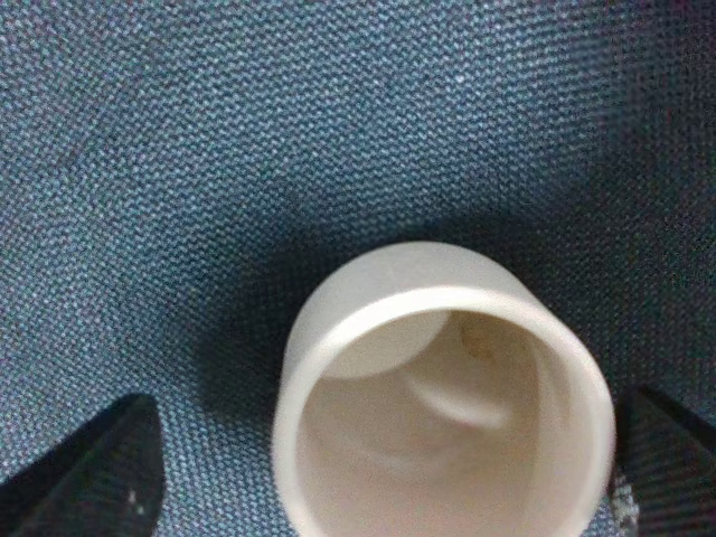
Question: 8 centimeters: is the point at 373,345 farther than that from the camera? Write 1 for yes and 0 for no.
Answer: 1

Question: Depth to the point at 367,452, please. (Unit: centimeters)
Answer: 14.4

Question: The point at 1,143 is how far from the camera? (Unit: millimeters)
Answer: 131

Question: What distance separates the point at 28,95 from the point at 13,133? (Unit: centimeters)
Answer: 0.8

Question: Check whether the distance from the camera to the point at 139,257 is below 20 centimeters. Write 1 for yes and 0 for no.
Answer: 1

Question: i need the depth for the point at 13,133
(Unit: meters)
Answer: 0.130

